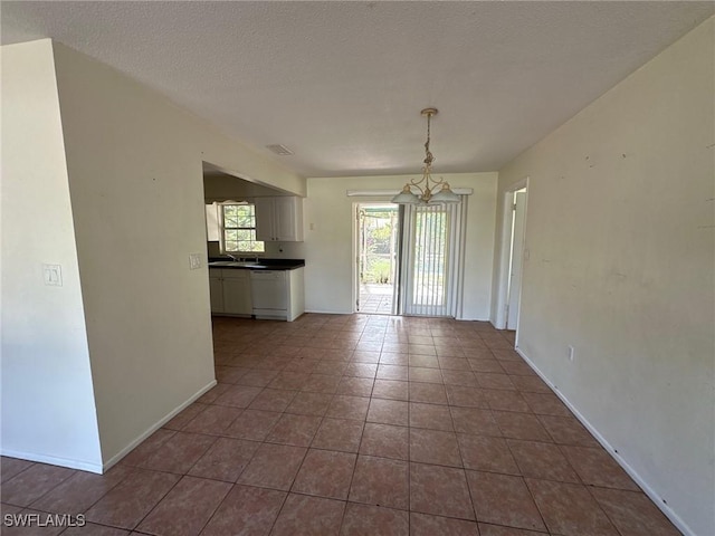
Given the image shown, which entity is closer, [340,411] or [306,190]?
[340,411]

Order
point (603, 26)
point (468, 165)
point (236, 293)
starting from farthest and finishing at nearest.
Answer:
point (236, 293), point (468, 165), point (603, 26)

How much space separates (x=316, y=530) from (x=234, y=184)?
4.68 meters

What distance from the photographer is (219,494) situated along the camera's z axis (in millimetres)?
1507

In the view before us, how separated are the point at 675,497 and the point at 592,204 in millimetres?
1635

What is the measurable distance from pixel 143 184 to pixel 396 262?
11.6 ft

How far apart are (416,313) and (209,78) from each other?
13.3ft

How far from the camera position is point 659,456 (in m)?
1.44

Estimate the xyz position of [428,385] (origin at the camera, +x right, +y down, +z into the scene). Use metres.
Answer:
(0.63, 1.05, 2.58)

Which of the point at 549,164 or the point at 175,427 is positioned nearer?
the point at 175,427

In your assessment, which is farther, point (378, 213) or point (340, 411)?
point (378, 213)

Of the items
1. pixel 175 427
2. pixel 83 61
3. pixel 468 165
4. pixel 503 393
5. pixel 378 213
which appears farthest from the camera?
pixel 378 213

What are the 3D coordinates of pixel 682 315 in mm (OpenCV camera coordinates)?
(1484, 217, 1327)

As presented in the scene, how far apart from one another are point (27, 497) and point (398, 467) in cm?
192

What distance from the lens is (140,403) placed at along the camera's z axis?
6.08 ft

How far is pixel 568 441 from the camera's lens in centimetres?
189

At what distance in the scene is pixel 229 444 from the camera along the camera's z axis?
186cm

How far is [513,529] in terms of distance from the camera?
133cm

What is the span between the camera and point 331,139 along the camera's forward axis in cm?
271

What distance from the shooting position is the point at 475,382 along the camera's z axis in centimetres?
264

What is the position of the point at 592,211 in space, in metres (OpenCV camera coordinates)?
(1.61, -0.39, 1.98)

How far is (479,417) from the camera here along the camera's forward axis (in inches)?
84.5

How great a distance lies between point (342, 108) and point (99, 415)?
2389 millimetres
